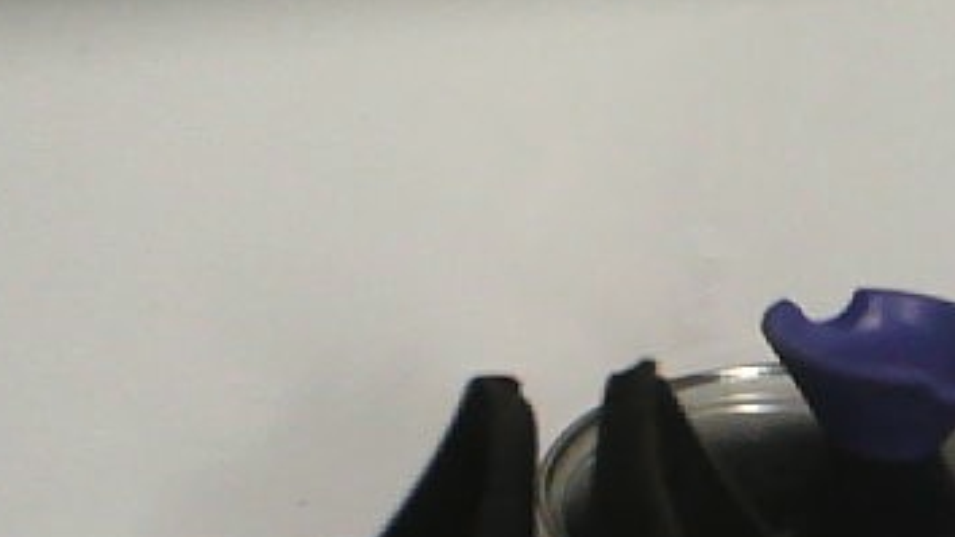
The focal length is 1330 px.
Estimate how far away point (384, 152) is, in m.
0.53
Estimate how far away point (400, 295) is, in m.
0.54
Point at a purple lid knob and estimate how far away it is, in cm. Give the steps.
Position in the image: (888, 373)
Edges: (891, 292), (891, 460)
Size in the image = 460 − 292 = 168 px
Actual size ≈ 4.0 cm
Distance from the camera = focal length × actual size ÷ size in the image = 1330 × 4.0 ÷ 168 = 31.7 cm
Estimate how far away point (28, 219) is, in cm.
47.1
